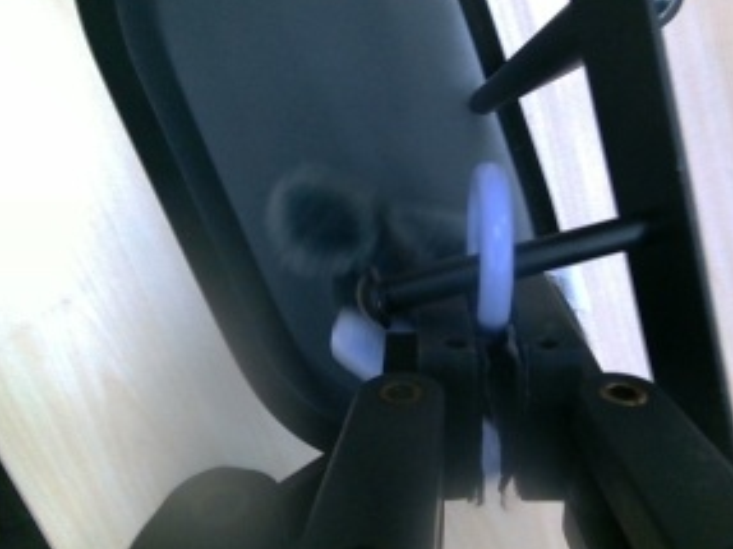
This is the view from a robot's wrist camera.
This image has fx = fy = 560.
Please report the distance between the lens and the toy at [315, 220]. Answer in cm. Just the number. 26.5
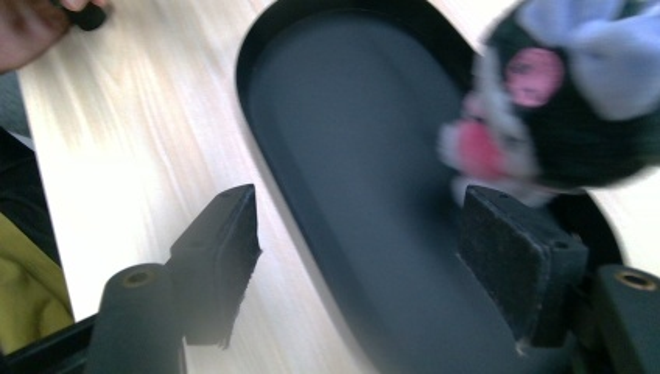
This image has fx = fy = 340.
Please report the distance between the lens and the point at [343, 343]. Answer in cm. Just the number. 19.6
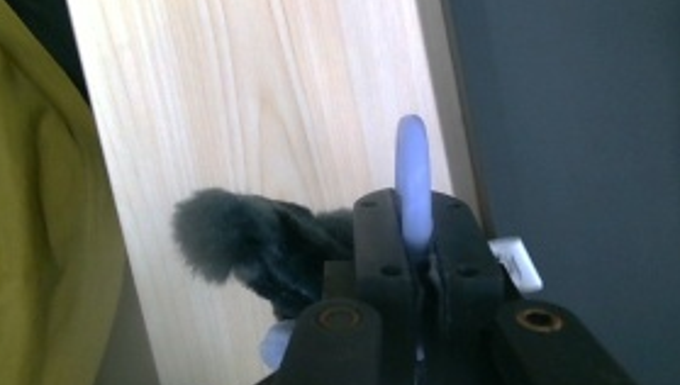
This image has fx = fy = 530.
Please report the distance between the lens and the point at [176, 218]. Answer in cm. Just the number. 21.2
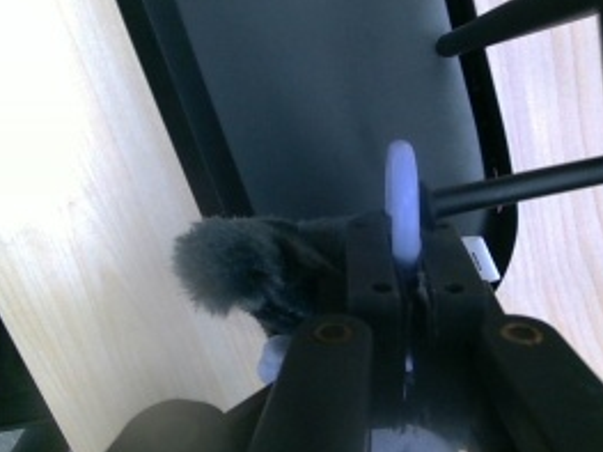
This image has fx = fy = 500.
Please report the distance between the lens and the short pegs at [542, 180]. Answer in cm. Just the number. 8.3
